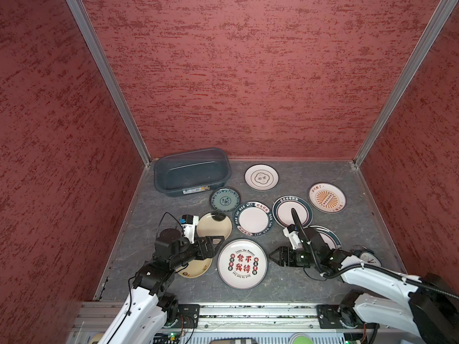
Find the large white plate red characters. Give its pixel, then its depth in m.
(242, 264), 0.869 m
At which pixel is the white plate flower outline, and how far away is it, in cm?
(261, 177), 116.2 cm
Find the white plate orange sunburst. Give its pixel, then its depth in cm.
(328, 197), 108.4 cm
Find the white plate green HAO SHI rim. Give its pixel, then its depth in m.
(251, 219), 1.004 m
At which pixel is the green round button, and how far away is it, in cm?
(300, 343), 69.6 cm
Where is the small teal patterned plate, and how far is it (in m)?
(224, 199), 1.075 m
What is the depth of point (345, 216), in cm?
103.0
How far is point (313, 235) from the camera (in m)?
0.667
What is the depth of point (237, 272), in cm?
84.7
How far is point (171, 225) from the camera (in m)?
0.986
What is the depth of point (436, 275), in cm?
46.0
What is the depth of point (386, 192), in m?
1.051
